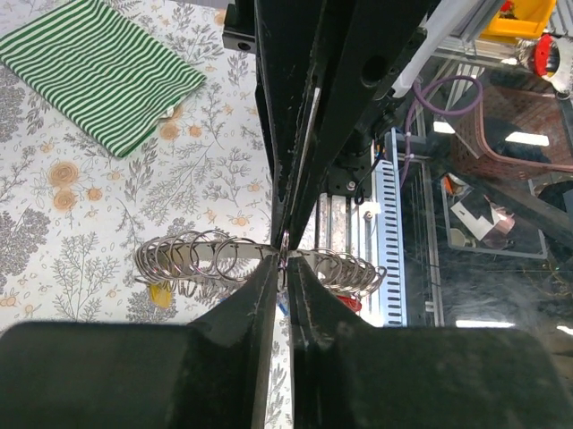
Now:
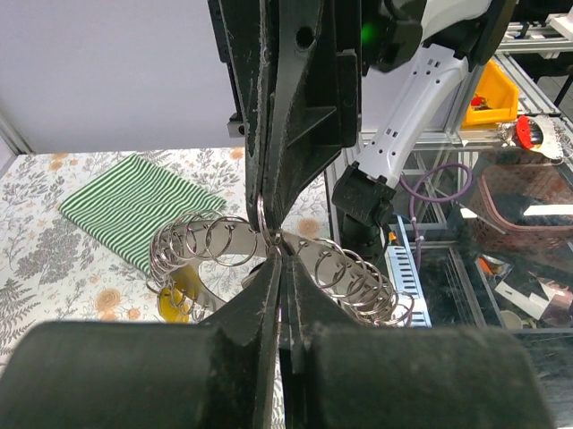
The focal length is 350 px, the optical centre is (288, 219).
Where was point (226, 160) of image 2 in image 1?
[210, 24]
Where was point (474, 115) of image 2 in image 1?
[498, 24]
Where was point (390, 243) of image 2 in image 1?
[378, 156]
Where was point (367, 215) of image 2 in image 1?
[367, 128]
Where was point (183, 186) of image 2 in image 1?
[156, 49]
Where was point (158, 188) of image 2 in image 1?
[123, 46]
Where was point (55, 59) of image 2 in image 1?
out of view
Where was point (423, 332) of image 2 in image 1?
on the gripper
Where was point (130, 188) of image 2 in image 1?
[87, 39]
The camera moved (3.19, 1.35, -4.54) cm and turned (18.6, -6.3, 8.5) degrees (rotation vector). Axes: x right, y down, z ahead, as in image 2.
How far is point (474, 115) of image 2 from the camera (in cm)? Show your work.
Same point in image 1: (498, 24)
Lens distortion: small
Without the rotation = (498, 24) rotated by (-18.6, 6.3, -8.5) degrees = (500, 118)
Disparity in x = 500 - 474 = 26 px
Pixels from centre = 500 - 288 = 212 px
Depth = (focal length * move right - pixels from centre * move ahead) / disparity = (350 * 3.19 - 212 * (-4.54)) / 26 = (1116.5 - (-962.48)) / 26 = 2078.98 / 26 = 80.0 cm
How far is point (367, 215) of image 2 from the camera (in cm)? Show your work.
Same point in image 1: (367, 128)
Lens distortion: small
Without the rotation = (367, 128) rotated by (-18.6, 6.3, -8.5) degrees = (399, 229)
Disparity in x = 399 - 367 = 32 px
Pixels from centre = 399 - 288 = 111 px
Depth = (focal length * move right - pixels from centre * move ahead) / disparity = (350 * 3.19 - 111 * (-4.54)) / 32 = (1116.5 - (-503.94)) / 32 = 1620.44 / 32 = 50.6 cm
